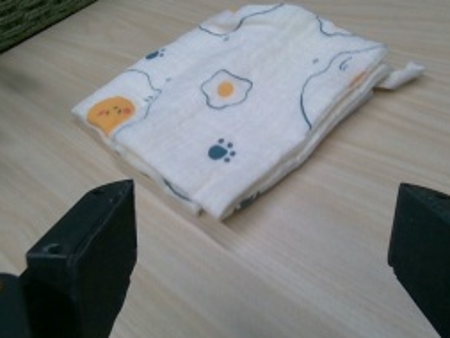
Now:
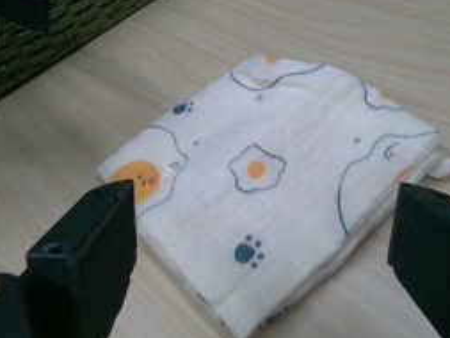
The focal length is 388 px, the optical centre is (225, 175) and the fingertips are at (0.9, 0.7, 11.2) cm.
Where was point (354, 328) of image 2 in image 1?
[322, 205]
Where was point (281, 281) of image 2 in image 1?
[252, 168]
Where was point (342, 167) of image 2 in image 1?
[303, 80]
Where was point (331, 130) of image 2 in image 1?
[292, 55]
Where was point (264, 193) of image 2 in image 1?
[233, 107]
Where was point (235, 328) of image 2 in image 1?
[210, 207]
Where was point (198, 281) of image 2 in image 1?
[174, 175]
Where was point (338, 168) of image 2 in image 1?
[300, 81]
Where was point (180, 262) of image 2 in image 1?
[156, 163]
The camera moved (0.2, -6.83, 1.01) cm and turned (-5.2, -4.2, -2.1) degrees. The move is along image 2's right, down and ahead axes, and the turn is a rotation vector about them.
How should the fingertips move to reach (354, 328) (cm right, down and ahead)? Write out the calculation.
Same point in image 1: (322, 205)
Lens distortion: small
With the camera's turn undone = (322, 205) rotated by (5.2, 4.2, 2.1) degrees = (352, 174)
Parallax in y = 174 - 328 = -154 px
Pixels from centre = 174 - 175 = -1 px
Depth = (focal length * move down - pixels from centre * move ahead) / parallax = (388 * (-6.83) - (-1) * 1.01) / (-154) = (-2650.04 - (-1.01)) / (-154) = -2649.03 / (-154) = 17.2 cm
Right of the camera = (x - centre x) * depth / focal length = (354 - 225) * 17.2 / 388 = 5.7 cm
Down from the camera = (y - centre y) * depth / focal length = (328 - 175) * 17.2 / 388 = 6.8 cm
From the fingertips = (right, down, depth) - fingertips = (5.7, 6.8, 17.2) - (0.9, 0.7, 11.2) = (4.8, 6.1, 6.0) cm
Between the fingers? no
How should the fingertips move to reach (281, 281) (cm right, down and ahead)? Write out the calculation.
Same point in image 1: (252, 168)
Lens distortion: small
With the camera's turn undone = (252, 168) rotated by (5.2, 4.2, 2.1) degrees = (282, 134)
Parallax in y = 134 - 281 = -147 px
Pixels from centre = 134 - 175 = -41 px
Depth = (focal length * move down - pixels from centre * move ahead) / parallax = (388 * (-6.83) - (-41) * 1.01) / (-147) = (-2650.04 - (-41.41)) / (-147) = -2608.63 / (-147) = 17.7 cm
Right of the camera = (x - centre x) * depth / focal length = (281 - 225) * 17.7 / 388 = 2.6 cm
Down from the camera = (y - centre y) * depth / focal length = (281 - 175) * 17.7 / 388 = 4.8 cm
From the fingertips = (right, down, depth) - fingertips = (2.6, 4.8, 17.7) - (0.9, 0.7, 11.2) = (1.7, 4.1, 6.5) cm
Between the fingers? no
